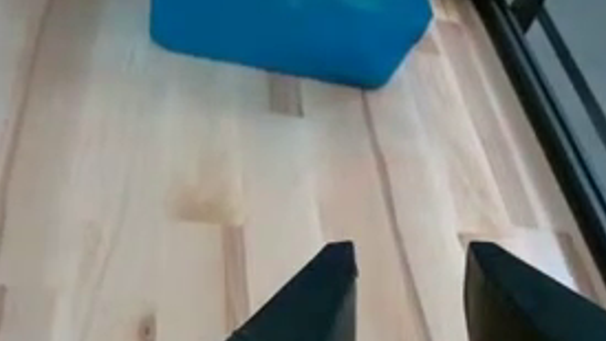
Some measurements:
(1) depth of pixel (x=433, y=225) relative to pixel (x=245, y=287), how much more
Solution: 7 cm
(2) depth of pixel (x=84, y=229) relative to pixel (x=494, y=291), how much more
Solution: 27 cm
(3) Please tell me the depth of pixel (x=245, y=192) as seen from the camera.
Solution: 41 cm
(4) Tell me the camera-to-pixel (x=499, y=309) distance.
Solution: 9 cm
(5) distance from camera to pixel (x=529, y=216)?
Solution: 46 cm
